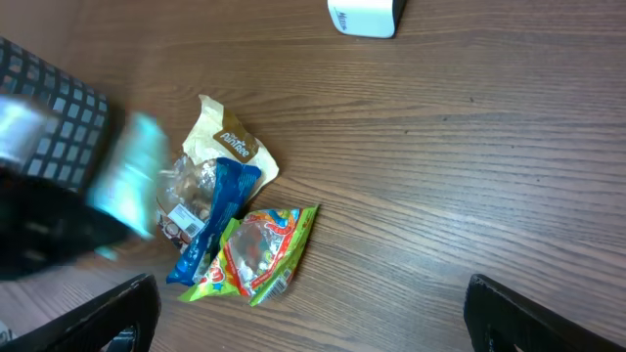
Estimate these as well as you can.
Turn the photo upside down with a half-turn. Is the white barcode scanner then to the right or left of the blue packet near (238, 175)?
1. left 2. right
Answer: 1
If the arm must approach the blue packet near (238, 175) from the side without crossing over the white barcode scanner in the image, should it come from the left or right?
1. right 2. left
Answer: 2
